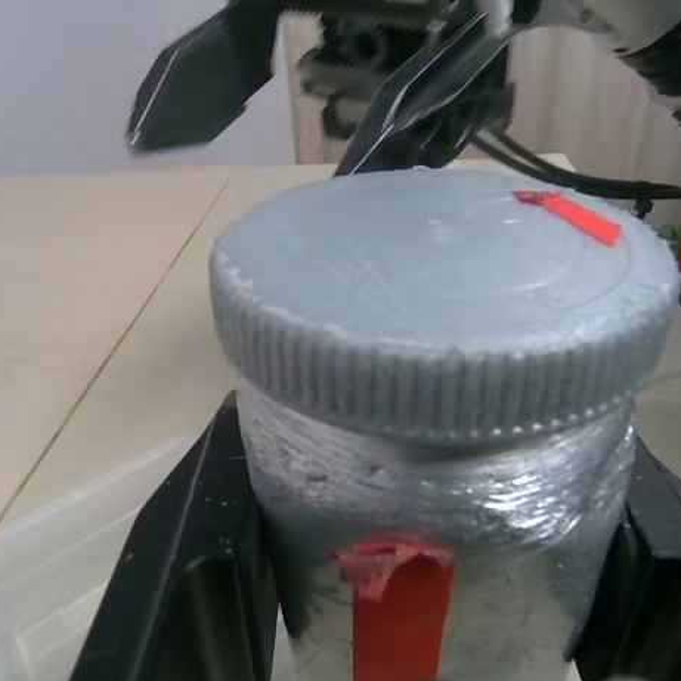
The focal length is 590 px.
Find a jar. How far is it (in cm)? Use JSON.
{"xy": [344, 276], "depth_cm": 5.7}
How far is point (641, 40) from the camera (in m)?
0.240
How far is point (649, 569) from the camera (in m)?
0.061
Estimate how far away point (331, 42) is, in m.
0.165
